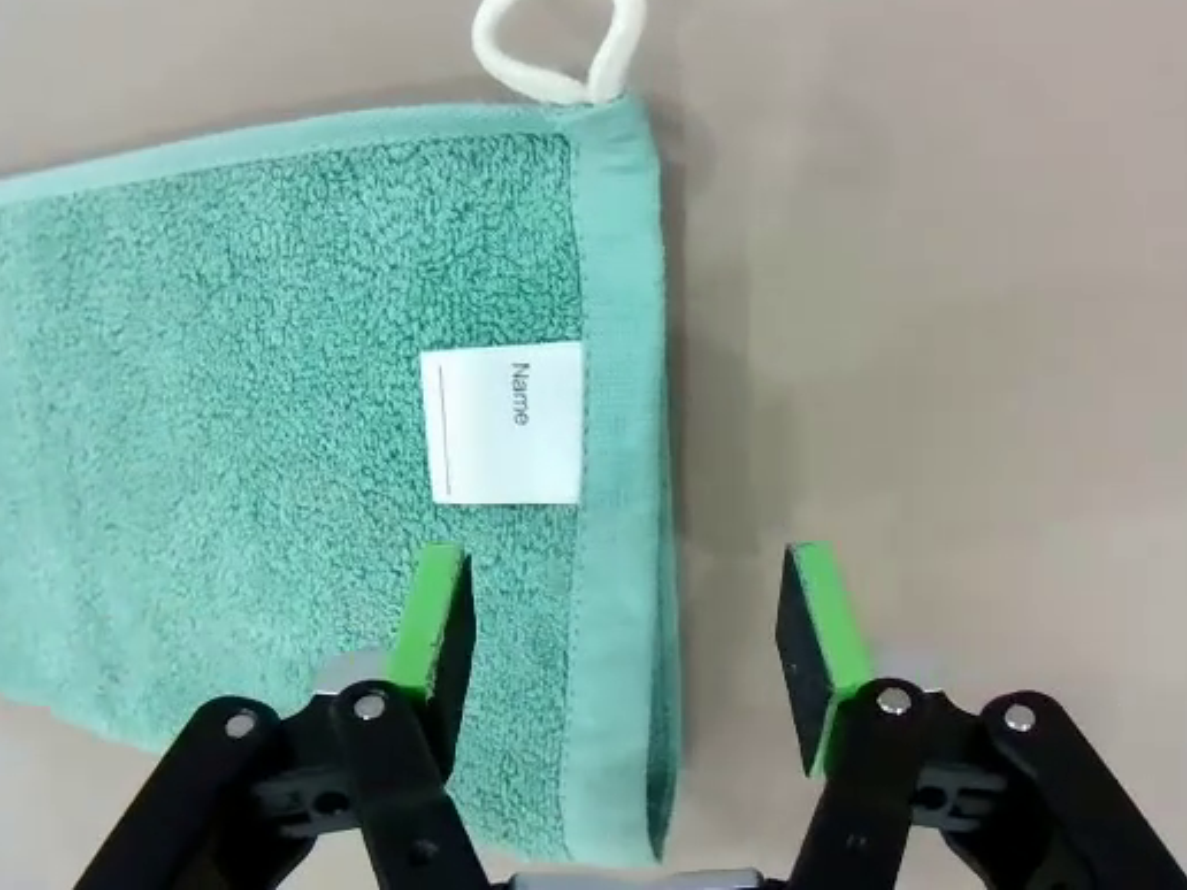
Query: The white name label located at (507, 424): how wide? Answer in centimetres. A rough figure will do. Number only.
Result: 3
Query: how far away is the white name label located at (507, 424) from the camera in this shot
Answer in centimetres. A rough figure will do. Number only.
Result: 17
